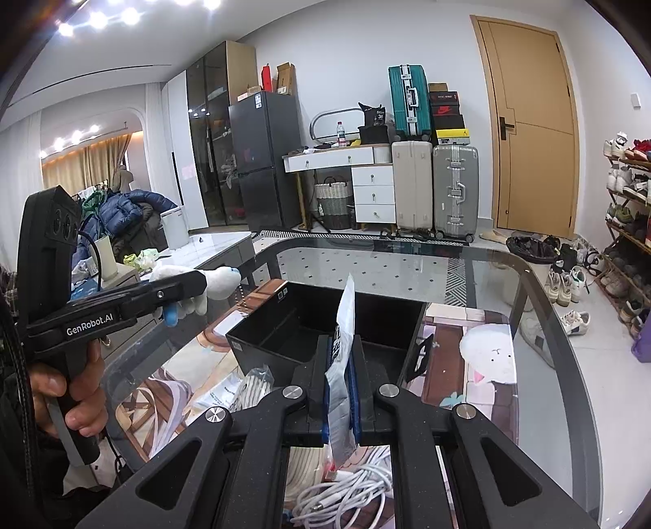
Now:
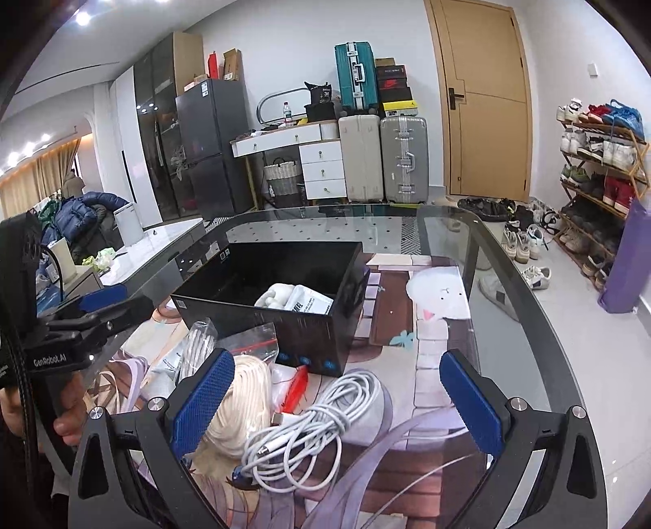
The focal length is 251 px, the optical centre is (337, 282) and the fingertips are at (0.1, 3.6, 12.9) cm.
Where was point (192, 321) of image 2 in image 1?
[249, 366]
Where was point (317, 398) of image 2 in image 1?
[367, 453]
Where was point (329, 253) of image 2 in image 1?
[394, 310]
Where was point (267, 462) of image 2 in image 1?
[319, 516]
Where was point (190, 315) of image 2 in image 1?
[245, 358]
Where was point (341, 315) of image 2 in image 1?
[404, 385]
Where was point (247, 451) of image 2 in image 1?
[300, 503]
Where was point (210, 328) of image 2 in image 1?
[267, 375]
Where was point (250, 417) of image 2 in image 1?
[305, 470]
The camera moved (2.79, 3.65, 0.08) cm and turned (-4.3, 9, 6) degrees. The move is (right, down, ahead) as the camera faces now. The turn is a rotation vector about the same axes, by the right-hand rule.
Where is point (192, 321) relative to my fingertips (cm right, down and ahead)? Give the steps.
Match in image 1: (249, 366)
Lens distortion: significant, but it mostly cancels in the depth
Corrected for the turn = (249, 366) rotated by (4.3, -9, -6) degrees = (214, 362)
Parallax in y = 362 - 321 = 41 px
Pixels from centre = 362 - 282 = 80 px
Depth = (focal length × move down - pixels from centre × move ahead) / parallax = (251 × 3.65 - 80 × 0.08) / 41 = (916.15 - 6.4) / 41 = 909.75 / 41 = 22.2 cm
Right of the camera ≈ -14.8 cm
Down from the camera ≈ 4.0 cm
Offset = (right, down, depth) - fingertips = (-14.8, 4.0, 22.2) - (0.1, 3.6, 12.9) = (-14.9, 0.4, 9.3) cm
Would closing now pinch that exact spot? no
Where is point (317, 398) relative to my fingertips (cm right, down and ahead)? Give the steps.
Match in image 1: (367, 453)
Lens distortion: too large to triangulate
Depth ≈ 19.4 cm
Right of the camera ≈ -1.7 cm
Down from the camera ≈ 9.7 cm
Offset = (right, down, depth) - fingertips = (-1.7, 9.7, 19.4) - (0.1, 3.6, 12.9) = (-1.8, 6.1, 6.5) cm
Would closing now pinch that exact spot? no
